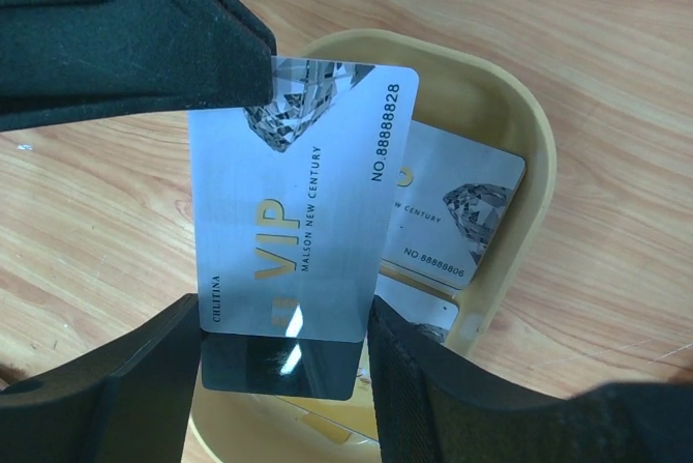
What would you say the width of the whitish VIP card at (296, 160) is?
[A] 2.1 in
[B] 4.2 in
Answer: [A] 2.1 in
